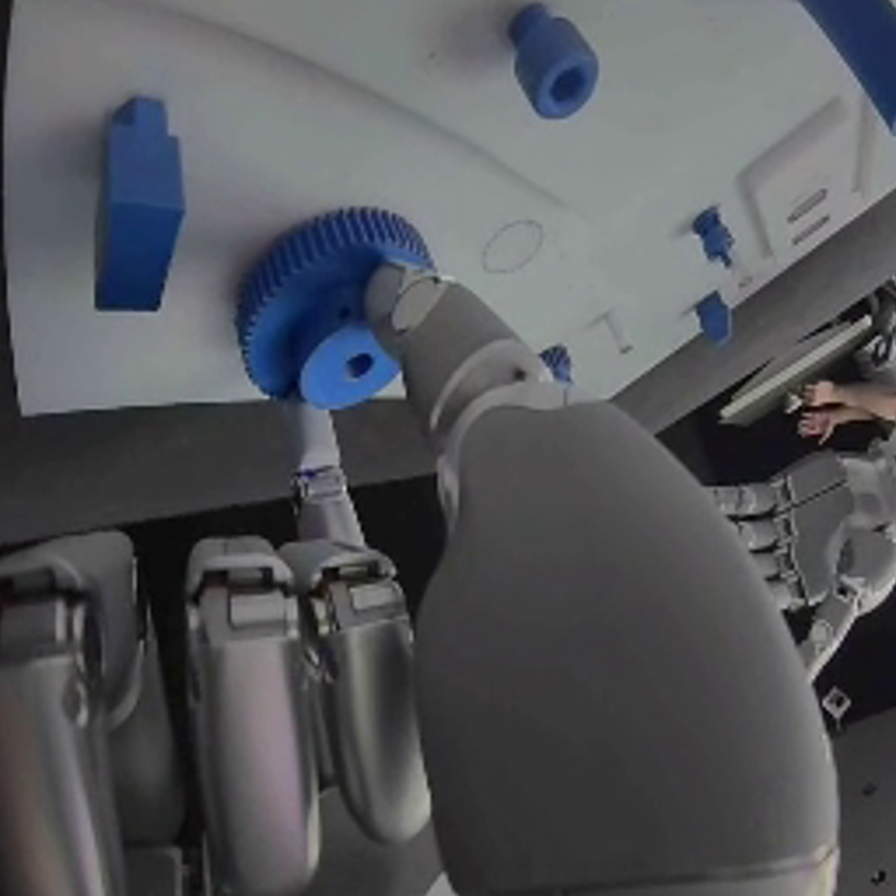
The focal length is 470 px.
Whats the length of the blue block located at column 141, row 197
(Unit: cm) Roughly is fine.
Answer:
It's 3 cm long.
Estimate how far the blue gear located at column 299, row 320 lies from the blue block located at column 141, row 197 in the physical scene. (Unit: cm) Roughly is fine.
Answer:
Roughly 6 cm in a straight line.
